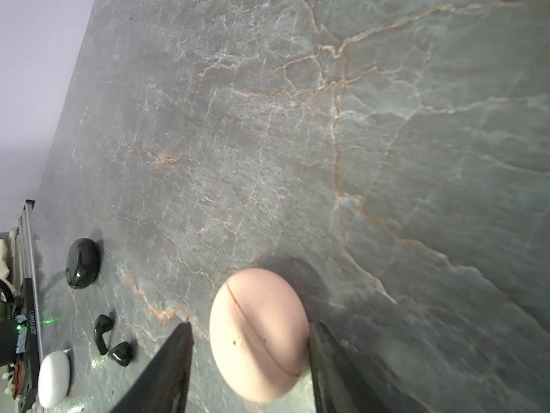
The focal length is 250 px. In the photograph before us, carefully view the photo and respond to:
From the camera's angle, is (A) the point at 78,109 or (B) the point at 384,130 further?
(A) the point at 78,109

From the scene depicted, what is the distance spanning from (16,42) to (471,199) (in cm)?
65.2

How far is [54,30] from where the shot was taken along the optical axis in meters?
0.400

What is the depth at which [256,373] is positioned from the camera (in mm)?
101

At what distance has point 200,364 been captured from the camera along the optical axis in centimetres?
14.5

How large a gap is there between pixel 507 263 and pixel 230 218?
0.114 m

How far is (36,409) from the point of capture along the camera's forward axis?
31.7 cm

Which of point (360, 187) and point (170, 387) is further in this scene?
point (360, 187)

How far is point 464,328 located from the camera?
0.084 metres

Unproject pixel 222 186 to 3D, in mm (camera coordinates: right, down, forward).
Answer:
(-34, -12, 152)

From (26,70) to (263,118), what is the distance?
55.7cm

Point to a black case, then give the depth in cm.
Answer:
(82, 262), 23.1 cm

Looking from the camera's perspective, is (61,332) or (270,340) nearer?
(270,340)

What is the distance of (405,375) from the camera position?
0.299ft

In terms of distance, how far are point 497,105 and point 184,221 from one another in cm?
16.5

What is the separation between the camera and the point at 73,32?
0.418 meters

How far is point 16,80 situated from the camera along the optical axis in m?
0.397

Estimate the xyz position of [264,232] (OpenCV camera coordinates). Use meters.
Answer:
(-0.006, 0.013, 0.130)
